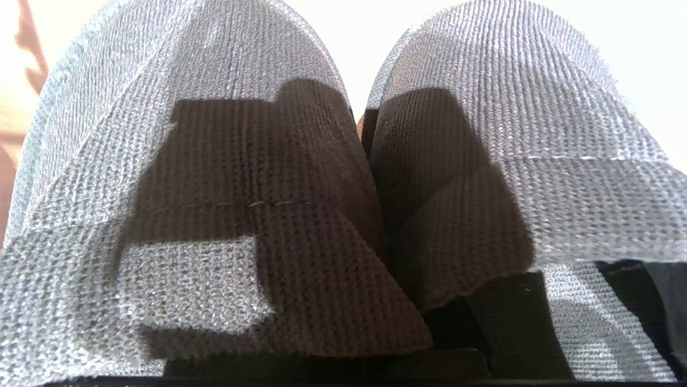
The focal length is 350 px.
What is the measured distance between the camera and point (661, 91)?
0.401 meters

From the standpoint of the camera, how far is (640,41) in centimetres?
38.4

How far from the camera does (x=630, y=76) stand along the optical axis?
1.300 ft

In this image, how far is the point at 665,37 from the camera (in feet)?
1.252

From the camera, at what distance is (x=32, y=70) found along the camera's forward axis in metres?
0.408
